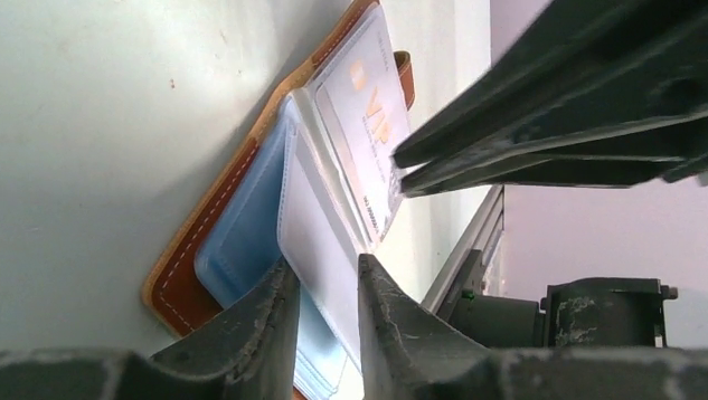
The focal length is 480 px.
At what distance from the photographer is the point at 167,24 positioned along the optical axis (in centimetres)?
11.9

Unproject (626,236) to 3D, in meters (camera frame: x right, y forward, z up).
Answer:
(0.349, 0.629, -0.047)

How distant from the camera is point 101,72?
4.01 inches

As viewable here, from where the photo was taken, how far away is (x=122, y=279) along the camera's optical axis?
0.108 metres

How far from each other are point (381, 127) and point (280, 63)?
0.060 m

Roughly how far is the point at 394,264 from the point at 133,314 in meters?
0.185

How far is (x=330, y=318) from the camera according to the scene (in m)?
0.173

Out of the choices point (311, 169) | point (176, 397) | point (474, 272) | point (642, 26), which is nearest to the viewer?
point (176, 397)

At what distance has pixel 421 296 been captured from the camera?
0.334 m

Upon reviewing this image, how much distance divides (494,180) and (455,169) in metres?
0.023

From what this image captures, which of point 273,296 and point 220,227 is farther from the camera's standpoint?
point 220,227

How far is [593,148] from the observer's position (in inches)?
5.60

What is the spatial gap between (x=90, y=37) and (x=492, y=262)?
0.536m

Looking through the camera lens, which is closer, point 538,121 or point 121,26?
point 121,26

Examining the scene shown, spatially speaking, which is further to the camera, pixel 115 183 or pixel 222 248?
pixel 222 248

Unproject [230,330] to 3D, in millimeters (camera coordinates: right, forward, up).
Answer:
(-23, 86, -24)

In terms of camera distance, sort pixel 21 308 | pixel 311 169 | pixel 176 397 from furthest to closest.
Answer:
pixel 311 169 > pixel 21 308 > pixel 176 397

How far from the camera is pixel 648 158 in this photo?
0.466 feet

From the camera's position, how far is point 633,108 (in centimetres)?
11.2

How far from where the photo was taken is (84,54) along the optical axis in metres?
0.098

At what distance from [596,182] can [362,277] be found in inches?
3.57

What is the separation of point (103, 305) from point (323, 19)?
13.7 centimetres

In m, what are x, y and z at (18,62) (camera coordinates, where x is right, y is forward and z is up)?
(-0.062, 0.086, 0.026)
